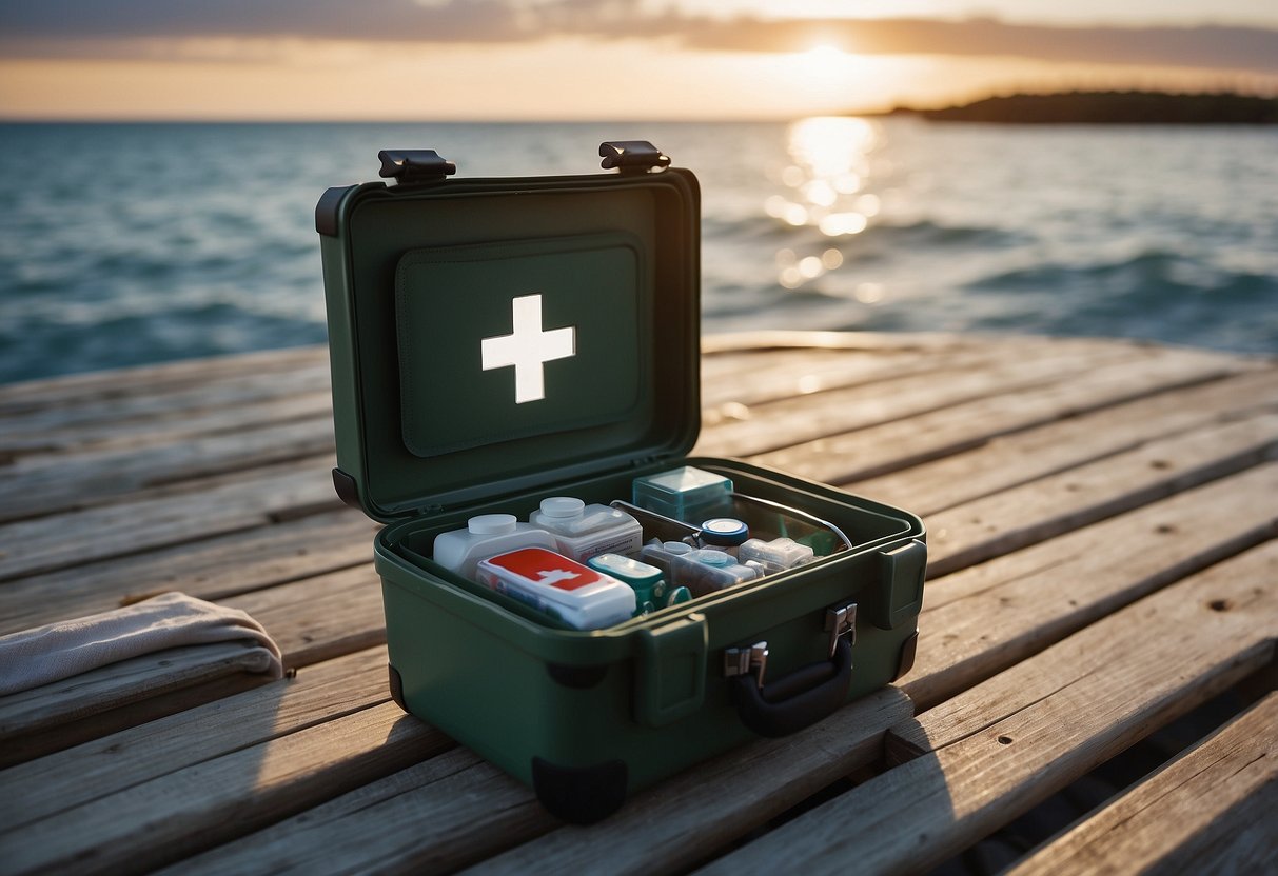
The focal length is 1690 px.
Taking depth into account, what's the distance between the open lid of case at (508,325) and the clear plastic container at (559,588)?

I get 249 mm.

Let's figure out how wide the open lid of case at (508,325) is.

The open lid of case at (508,325): about 281 mm.

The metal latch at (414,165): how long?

Estimated 48 mm.

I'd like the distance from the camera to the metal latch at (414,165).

About 1084 mm.

